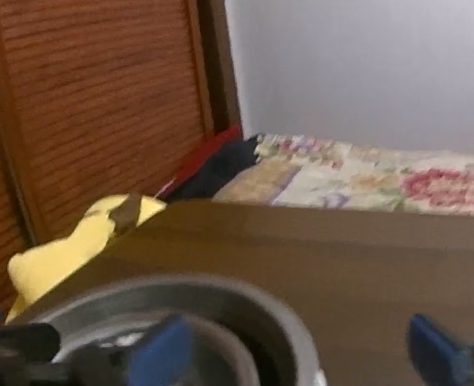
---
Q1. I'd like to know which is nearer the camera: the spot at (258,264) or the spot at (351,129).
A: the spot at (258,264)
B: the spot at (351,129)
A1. A

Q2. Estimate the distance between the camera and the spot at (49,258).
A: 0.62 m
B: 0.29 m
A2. A

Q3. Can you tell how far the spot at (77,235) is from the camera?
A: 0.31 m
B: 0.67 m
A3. B

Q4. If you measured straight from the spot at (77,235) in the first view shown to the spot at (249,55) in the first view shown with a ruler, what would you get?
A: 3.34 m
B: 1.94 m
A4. B

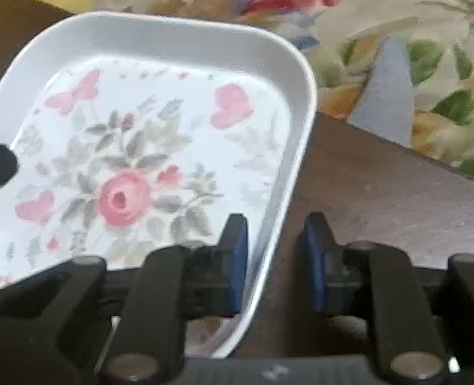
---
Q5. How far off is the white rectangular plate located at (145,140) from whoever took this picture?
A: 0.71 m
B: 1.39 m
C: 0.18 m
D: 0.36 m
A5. C

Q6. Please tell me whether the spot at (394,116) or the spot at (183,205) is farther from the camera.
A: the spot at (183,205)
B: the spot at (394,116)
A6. B

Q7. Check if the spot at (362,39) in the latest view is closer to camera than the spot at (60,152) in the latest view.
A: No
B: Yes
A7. A

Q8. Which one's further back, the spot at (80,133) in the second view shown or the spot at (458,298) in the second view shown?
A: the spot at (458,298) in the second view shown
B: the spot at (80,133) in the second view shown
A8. B

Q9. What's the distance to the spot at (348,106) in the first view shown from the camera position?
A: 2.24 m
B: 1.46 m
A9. A

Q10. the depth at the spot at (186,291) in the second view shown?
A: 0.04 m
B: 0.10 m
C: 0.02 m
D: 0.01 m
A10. B

